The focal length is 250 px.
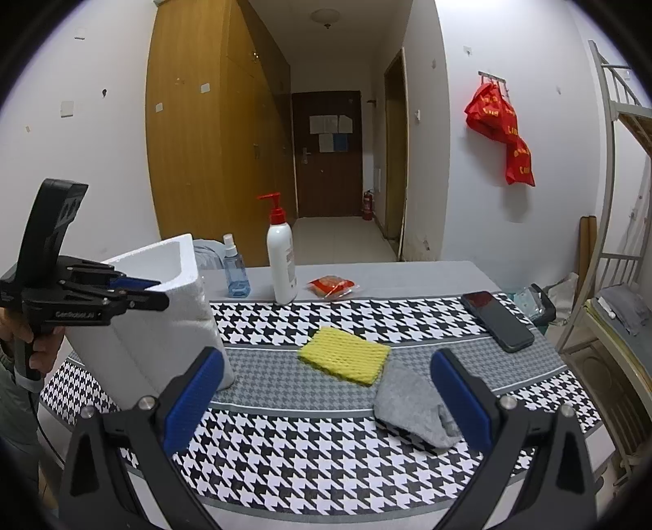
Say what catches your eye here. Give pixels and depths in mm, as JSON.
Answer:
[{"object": "houndstooth cloth", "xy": [326, 449], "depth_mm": 214}]

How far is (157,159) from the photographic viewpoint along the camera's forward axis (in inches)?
47.94

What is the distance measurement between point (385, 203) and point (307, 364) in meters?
2.754

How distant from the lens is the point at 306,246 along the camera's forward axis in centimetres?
282.9

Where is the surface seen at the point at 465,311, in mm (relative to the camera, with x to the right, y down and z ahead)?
(256, 63, 407)

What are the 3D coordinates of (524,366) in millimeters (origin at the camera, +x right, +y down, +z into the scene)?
(297, 134, 270)

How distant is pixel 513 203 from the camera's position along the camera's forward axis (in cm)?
117.1

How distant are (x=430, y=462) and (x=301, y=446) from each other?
5.38 inches

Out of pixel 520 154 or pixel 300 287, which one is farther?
pixel 520 154

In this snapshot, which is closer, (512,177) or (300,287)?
(300,287)

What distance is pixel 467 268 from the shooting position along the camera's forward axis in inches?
22.00

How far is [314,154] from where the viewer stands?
11.397 ft

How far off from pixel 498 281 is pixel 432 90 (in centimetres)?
132.7

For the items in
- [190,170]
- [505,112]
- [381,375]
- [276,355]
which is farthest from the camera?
[190,170]

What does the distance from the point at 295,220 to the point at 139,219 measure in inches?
103.65

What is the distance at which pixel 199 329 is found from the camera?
9.08 inches

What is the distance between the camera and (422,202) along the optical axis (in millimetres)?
1614

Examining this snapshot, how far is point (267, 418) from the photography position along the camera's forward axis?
0.814 ft
